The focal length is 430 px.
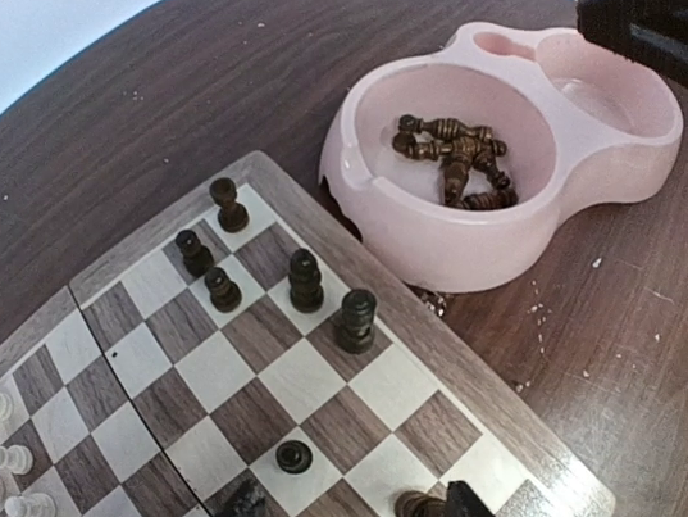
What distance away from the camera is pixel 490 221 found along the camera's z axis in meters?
0.204

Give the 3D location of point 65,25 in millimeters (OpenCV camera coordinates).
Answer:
(-310, -264, 367)

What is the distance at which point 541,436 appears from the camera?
0.584ft

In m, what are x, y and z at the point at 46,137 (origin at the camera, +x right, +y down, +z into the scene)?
(-0.266, -0.111, 0.315)

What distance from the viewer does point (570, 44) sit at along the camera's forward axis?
299mm

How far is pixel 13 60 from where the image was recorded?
0.339 m

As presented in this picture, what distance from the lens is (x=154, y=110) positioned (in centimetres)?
32.0

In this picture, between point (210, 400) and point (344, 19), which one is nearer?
point (210, 400)

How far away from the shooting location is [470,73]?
0.265 m

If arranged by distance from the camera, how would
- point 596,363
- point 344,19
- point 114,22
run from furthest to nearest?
point 114,22 → point 344,19 → point 596,363

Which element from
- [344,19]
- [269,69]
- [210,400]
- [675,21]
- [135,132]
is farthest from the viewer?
[344,19]

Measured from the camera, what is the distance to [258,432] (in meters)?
0.181

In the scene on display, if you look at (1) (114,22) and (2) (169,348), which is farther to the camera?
(1) (114,22)

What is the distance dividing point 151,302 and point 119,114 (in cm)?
20.3

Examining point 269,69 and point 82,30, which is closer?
point 269,69

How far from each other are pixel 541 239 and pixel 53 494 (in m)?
0.300

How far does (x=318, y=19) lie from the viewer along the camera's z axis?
0.379 m

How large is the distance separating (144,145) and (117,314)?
0.153m

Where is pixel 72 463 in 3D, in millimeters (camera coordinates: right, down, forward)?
(-137, 101, 170)

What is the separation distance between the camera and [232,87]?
1.080 ft

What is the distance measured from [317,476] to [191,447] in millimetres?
60

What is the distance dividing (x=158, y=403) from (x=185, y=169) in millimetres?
167

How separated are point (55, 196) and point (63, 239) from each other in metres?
0.045
